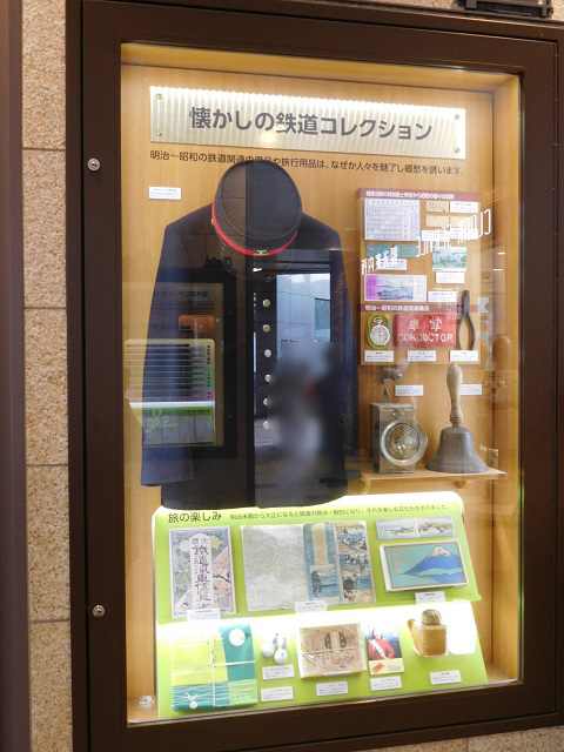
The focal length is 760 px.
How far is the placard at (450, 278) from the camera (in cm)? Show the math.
Endpoints: (435, 278), (464, 278)
True size: about 6.9 cm
Size in pixels = 464 - 435 = 29 px
Distance from the camera = focal length * true size / size in pixels = 760 * 6.9 / 29 = 180.8 cm
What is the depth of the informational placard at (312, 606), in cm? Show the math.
Endpoints: (294, 607), (327, 605)
True size: about 7.3 cm
Size in pixels = sqrt((327 - 294)^2 + (607 - 605)^2) = 33 px
Distance from the camera = focal length * true size / size in pixels = 760 * 7.3 / 33 = 168.1 cm
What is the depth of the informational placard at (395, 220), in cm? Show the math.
Endpoints: (363, 220), (420, 220)
True size: about 13.3 cm
Size in pixels = 420 - 363 = 57 px
Distance from the camera = focal length * true size / size in pixels = 760 * 13.3 / 57 = 177.3 cm
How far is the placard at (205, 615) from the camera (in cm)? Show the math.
Endpoints: (186, 615), (220, 613)
True size: about 7.3 cm
Size in pixels = sqrt((220 - 186)^2 + (615 - 613)^2) = 34 px
Distance from the camera = focal length * true size / size in pixels = 760 * 7.3 / 34 = 163.2 cm
